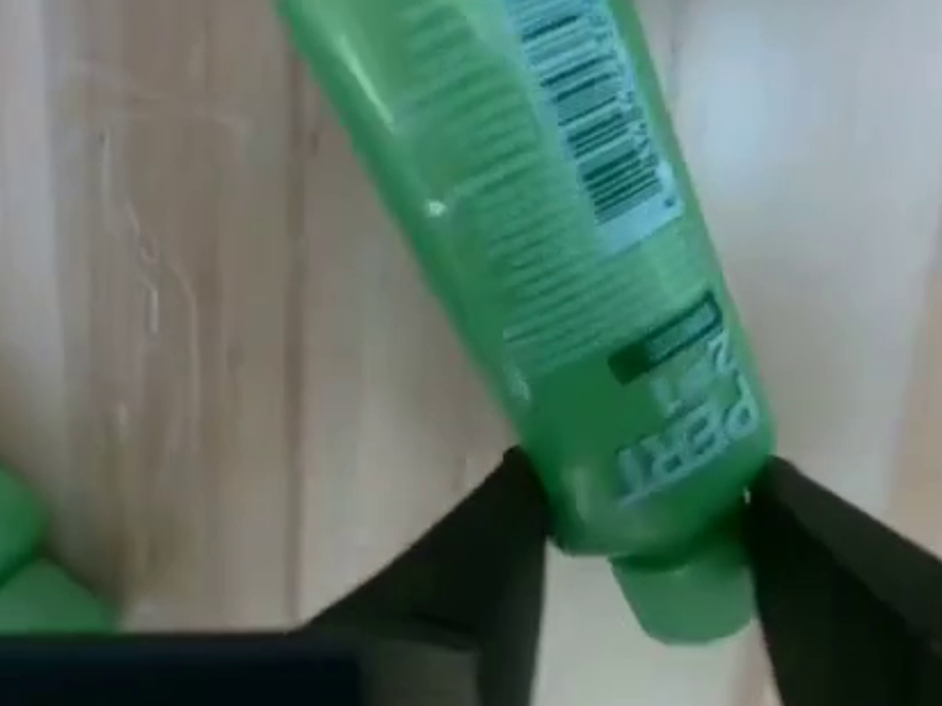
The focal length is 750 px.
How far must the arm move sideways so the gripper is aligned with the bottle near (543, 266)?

Estimate: 1.5 cm left.

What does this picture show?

A dark two-fingered gripper is closed around the capped end of a green tube with a barcode, above a pale wooden surface, with something else green at the left edge.

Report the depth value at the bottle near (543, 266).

It's roughly 8.5 cm from the lens.

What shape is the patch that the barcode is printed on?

It is rectangular.

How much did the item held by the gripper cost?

The photo doesn't show a price, so I can't tell.

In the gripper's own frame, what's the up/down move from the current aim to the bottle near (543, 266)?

Moving 3.6 cm up aligns it.

